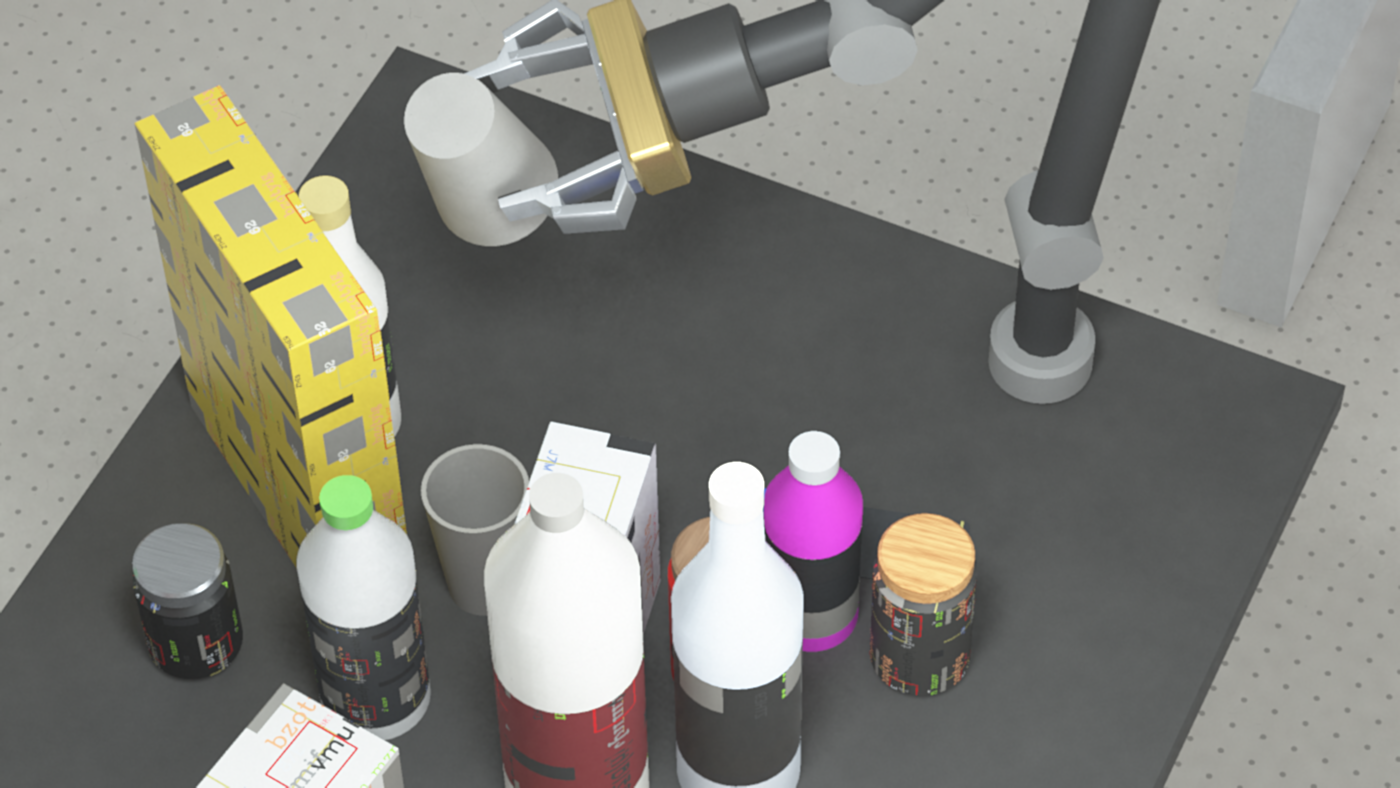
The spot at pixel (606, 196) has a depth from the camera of nine feet.
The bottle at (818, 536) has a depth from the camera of seven feet.
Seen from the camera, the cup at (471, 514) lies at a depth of eight feet.
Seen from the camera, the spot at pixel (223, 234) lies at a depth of seven feet.
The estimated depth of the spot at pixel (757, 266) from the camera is eight feet.
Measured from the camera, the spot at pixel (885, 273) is eight feet away.
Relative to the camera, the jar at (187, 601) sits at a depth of eight feet.
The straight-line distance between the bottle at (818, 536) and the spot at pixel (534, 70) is one foot.
